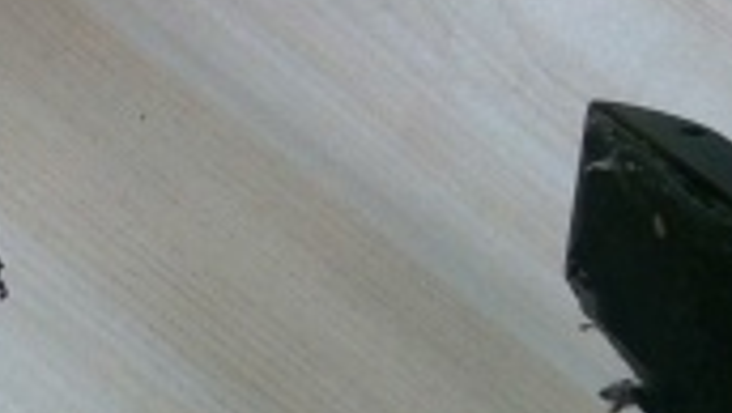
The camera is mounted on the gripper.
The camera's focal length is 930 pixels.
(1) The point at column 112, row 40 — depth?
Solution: 18.7 cm
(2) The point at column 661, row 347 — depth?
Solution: 9.2 cm
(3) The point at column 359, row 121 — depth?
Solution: 19.5 cm
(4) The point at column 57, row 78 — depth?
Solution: 18.5 cm
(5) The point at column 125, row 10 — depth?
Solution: 18.8 cm
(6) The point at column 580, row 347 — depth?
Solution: 20.0 cm
